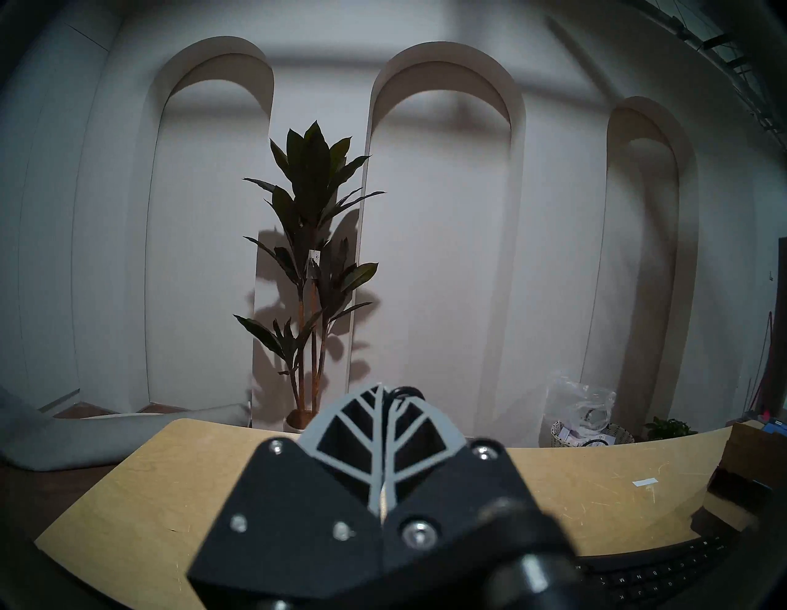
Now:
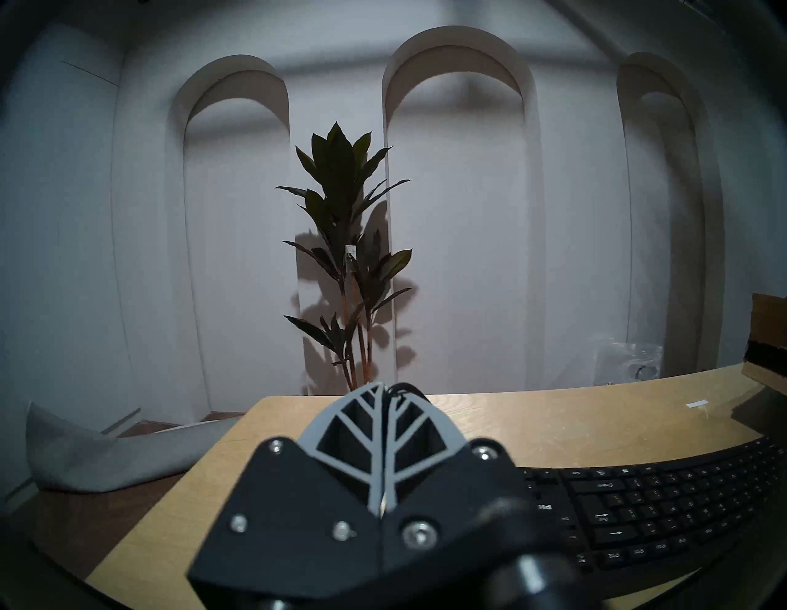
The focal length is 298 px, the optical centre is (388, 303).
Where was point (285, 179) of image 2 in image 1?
[258, 171]
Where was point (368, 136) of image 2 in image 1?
[347, 140]
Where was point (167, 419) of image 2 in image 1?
[105, 405]
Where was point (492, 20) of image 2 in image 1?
[494, 43]
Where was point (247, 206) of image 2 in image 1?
[215, 192]
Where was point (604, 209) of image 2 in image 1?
[575, 249]
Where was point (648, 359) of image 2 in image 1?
[600, 403]
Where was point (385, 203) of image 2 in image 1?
[357, 212]
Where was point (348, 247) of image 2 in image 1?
[312, 252]
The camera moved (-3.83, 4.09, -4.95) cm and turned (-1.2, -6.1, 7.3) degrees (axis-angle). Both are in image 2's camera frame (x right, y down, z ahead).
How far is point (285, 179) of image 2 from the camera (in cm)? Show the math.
Same point in image 1: (258, 171)
Lens distortion: small
With the camera's turn undone = (258, 171) rotated by (1.2, 6.1, -7.3) degrees = (278, 184)
Shift in x = 278 − 285 = -7 px, too small to triangulate
Estimated depth ≈ 170.0 cm
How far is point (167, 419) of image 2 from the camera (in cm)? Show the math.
Same point in image 1: (105, 405)
Lens distortion: too large to triangulate
Estimated depth ≈ 180.4 cm
